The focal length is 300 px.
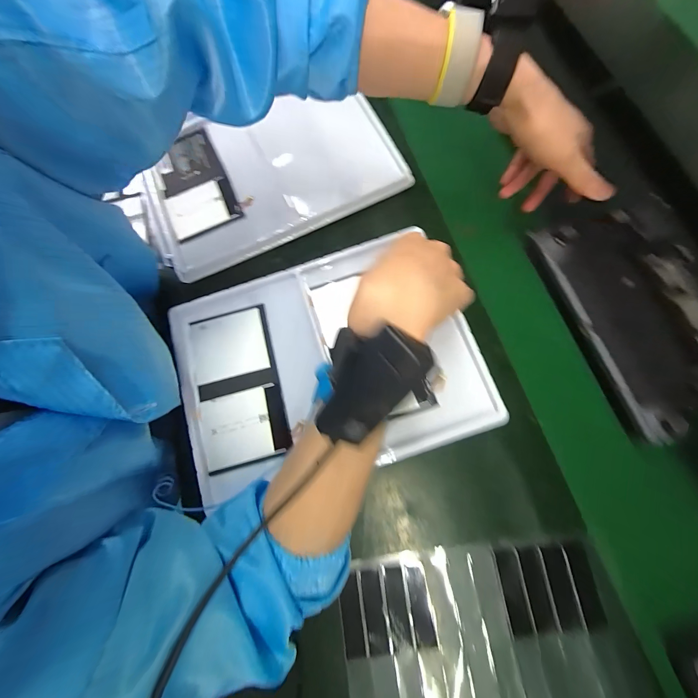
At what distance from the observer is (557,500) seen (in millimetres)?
297

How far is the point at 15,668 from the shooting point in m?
0.136

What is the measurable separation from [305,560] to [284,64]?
37.7cm

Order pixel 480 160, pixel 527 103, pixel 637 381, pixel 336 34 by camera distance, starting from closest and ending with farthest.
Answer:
pixel 336 34
pixel 527 103
pixel 637 381
pixel 480 160

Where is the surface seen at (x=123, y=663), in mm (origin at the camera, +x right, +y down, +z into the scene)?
(-122, 170, 162)

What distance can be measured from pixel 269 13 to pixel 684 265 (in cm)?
48.4

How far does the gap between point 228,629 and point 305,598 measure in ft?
0.165

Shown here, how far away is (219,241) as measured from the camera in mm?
387

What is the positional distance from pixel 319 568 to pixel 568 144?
0.414m

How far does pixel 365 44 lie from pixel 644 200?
38.0 cm

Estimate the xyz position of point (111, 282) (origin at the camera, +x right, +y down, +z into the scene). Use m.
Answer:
(-0.186, -0.052, 0.236)

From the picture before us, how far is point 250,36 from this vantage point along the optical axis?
0.219 metres

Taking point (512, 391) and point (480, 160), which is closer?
point (512, 391)

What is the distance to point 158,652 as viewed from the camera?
0.170 metres

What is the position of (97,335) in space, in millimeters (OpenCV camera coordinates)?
(-185, -10, 221)

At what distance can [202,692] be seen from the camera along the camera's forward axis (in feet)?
0.644

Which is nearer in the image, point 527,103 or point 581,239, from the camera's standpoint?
point 527,103

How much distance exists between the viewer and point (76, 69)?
17.3cm

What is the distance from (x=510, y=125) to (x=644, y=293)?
0.802 ft

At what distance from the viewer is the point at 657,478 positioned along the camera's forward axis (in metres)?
0.376

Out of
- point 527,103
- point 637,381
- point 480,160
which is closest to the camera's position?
point 527,103

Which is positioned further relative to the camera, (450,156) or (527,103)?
(450,156)

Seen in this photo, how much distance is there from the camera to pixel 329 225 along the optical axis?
0.393 metres
